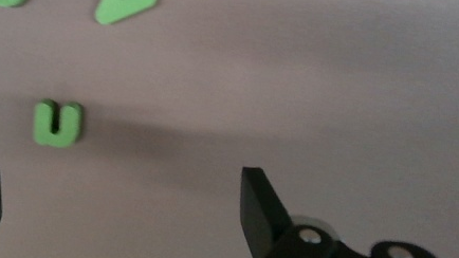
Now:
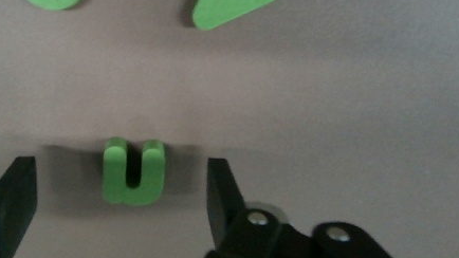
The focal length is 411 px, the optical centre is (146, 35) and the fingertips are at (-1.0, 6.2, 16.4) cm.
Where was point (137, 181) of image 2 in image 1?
[58, 129]
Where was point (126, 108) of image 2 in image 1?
[53, 76]
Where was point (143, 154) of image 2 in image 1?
[63, 110]
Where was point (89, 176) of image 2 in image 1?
[26, 124]
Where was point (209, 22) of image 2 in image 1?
[107, 19]
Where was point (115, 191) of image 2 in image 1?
[43, 136]
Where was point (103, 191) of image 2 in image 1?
[34, 136]
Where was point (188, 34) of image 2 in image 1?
[95, 26]
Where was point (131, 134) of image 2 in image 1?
[56, 95]
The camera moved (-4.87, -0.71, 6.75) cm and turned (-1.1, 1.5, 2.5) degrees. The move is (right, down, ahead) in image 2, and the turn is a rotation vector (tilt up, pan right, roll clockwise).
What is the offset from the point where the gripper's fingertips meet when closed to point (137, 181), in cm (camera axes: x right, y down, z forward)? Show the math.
Match in image 1: (58, 129)
Lens distortion: small
Without the rotation = (58, 129) rotated by (1.1, -1.5, -2.5) degrees = (51, 125)
Shift in x = 51 - 137 = -86 px
Pixels from centre = 51 - 146 = -95 px
Depth = (focal length · move right - pixels from centre · move ahead) / shift = (411 · (-4.87) - (-95) · 6.75) / (-86) = (-2001.57 - (-641.25)) / (-86) = -1360.32 / (-86) = 15.8 cm
Right of the camera = (x - centre x) · depth / focal length = (137 - 146) · 15.8 / 411 = -0.3 cm
Down from the camera = (y - centre y) · depth / focal length = (181 - 35) · 15.8 / 411 = 5.6 cm
From the fingertips = (right, down, depth) - fingertips = (-0.3, 5.6, 15.8) - (-1.0, 6.2, 16.4) = (0.7, -0.6, -0.6) cm
If I closed now, would that point be between the fingertips? yes
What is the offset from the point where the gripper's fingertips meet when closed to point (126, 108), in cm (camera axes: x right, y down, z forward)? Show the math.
Match in image 1: (53, 76)
Lens distortion: small
Without the rotation = (53, 76) rotated by (1.1, -1.5, -2.5) degrees = (44, 73)
Shift in x = 44 - 126 = -82 px
Pixels from centre = 44 - 146 = -102 px
Depth = (focal length · move right - pixels from centre · move ahead) / shift = (411 · (-4.87) - (-102) · 6.75) / (-82) = (-2001.57 - (-688.5)) / (-82) = -1313.07 / (-82) = 16.0 cm
Right of the camera = (x - centre x) · depth / focal length = (126 - 146) · 16.0 / 411 = -0.8 cm
Down from the camera = (y - centre y) · depth / focal length = (108 - 35) · 16.0 / 411 = 2.8 cm
From the fingertips = (right, down, depth) - fingertips = (-0.8, 2.8, 16.0) - (-1.0, 6.2, 16.4) = (0.2, -3.4, -0.4) cm
If I closed now, would that point be between the fingertips? no
